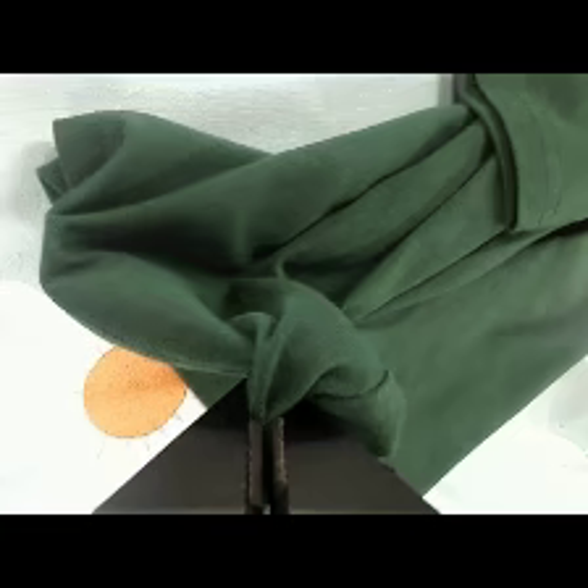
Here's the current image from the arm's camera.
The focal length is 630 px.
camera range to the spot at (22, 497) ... 8.2 inches
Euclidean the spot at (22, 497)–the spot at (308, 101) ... 6.5 inches
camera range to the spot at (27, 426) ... 7.9 inches
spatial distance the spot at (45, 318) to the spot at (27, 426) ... 1.4 inches
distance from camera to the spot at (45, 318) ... 7.7 inches
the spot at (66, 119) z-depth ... 6.8 inches
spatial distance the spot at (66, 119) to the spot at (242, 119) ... 2.4 inches
